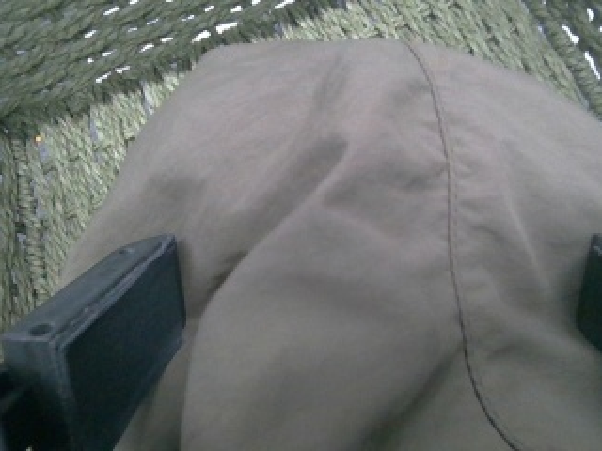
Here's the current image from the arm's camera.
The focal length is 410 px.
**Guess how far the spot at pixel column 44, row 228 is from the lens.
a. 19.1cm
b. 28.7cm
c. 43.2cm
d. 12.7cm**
a

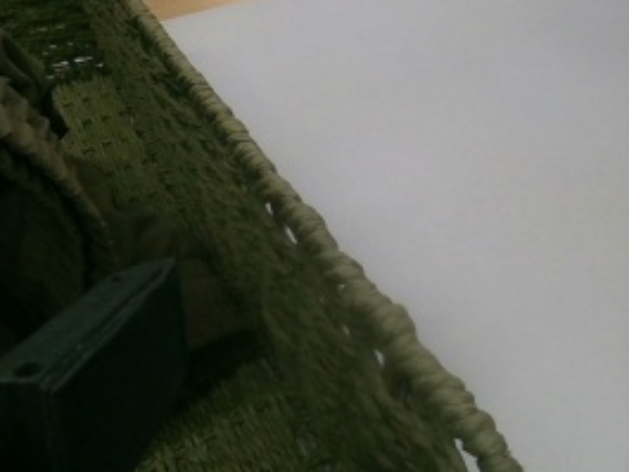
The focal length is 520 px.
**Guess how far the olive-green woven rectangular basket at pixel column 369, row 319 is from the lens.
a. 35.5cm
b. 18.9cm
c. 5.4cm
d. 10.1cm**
d

